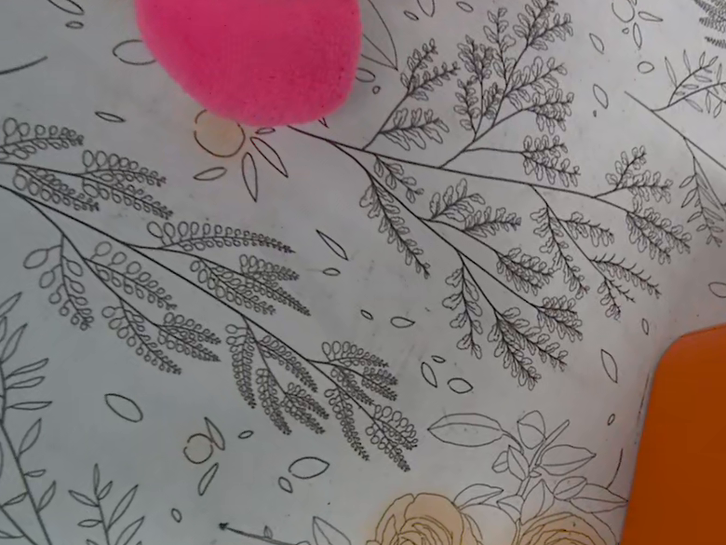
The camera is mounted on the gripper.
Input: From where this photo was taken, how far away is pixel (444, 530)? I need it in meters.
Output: 0.154 meters or so.
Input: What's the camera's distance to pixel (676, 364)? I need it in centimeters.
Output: Close to 16.5 centimeters.
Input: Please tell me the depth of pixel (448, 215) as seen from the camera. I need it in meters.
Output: 0.172 meters, roughly.
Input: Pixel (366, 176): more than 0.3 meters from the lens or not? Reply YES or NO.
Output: NO
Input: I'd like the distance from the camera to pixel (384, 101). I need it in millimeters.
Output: The depth is 174 millimeters.
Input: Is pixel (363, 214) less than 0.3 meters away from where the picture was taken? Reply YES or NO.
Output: YES
